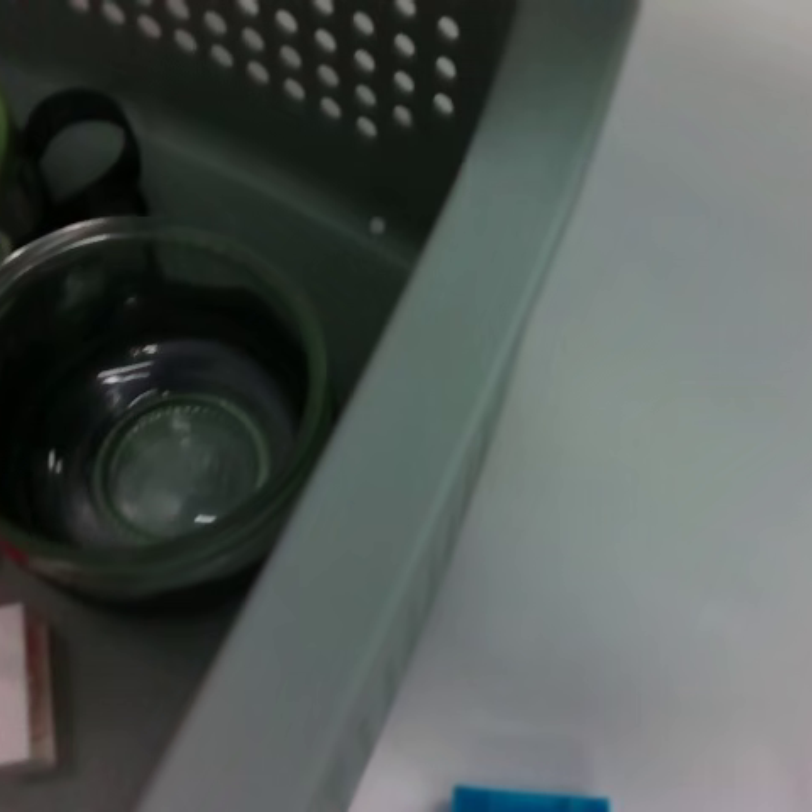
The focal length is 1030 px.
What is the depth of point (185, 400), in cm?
24.3
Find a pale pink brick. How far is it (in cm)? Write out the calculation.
Location: (7, 687)
Opposite edges: (9, 604), (9, 770)
Apparent size = 770 - 604 = 166 px
Real size ~ 3.2 cm
Distance from the camera = focal length * real size / apparent size = 1030 * 3.2 / 166 = 19.9 cm
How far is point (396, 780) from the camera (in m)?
0.22
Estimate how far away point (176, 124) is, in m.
0.27
